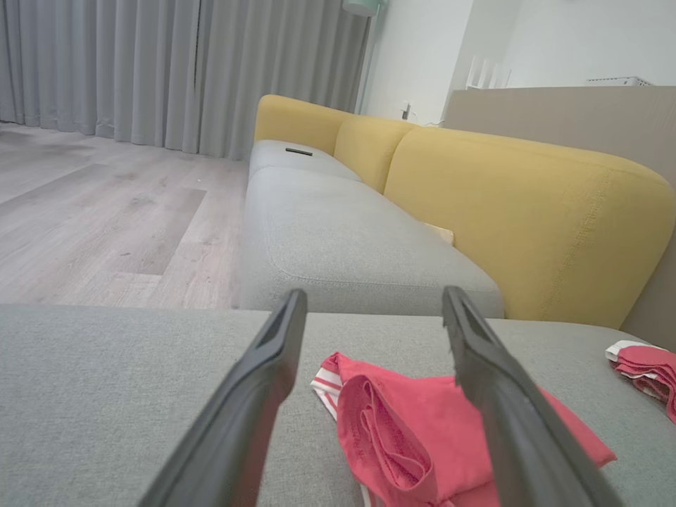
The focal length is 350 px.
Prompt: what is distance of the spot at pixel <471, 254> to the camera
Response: 0.97 m.

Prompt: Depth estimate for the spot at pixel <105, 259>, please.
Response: 1.22 m.

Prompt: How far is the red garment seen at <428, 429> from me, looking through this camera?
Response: 0.21 m.

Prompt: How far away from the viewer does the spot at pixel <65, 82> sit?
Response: 3.08 m.

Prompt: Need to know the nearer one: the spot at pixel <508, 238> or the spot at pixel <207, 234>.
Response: The spot at pixel <508, 238>.

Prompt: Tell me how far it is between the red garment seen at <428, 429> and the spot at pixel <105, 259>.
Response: 1.32 m.

